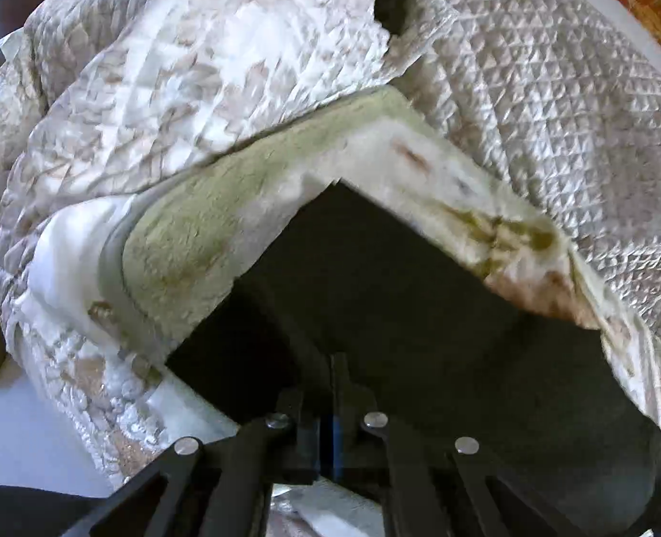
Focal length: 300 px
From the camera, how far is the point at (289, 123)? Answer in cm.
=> 23.5cm
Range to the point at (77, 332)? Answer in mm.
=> 99mm
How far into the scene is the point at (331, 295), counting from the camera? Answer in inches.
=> 5.8in
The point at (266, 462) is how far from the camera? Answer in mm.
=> 60mm
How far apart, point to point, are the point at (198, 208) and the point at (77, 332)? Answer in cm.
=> 9.4cm
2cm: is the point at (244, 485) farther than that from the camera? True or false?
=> true
